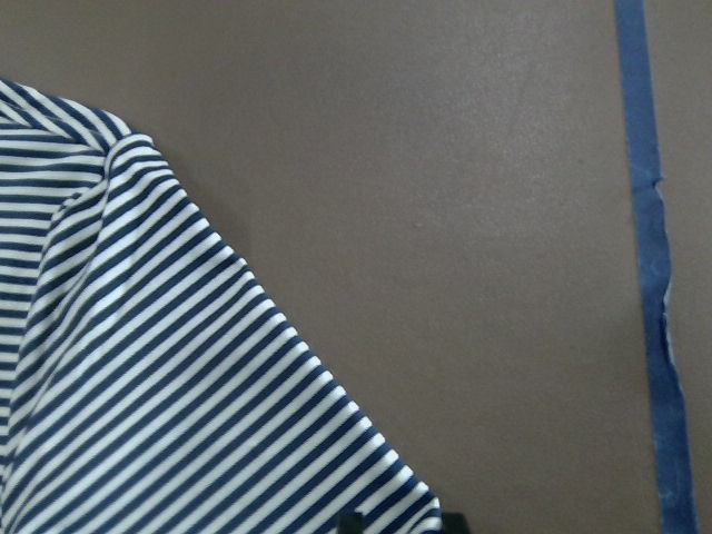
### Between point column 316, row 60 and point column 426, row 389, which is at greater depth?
point column 316, row 60

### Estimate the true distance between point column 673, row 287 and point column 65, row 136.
8.7 in

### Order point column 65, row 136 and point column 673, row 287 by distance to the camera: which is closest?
point column 673, row 287

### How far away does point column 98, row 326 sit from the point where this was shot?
6.7 in

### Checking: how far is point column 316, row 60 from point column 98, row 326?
4.9 in

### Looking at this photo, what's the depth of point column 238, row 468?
6.4 in

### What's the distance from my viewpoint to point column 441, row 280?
6.8 in

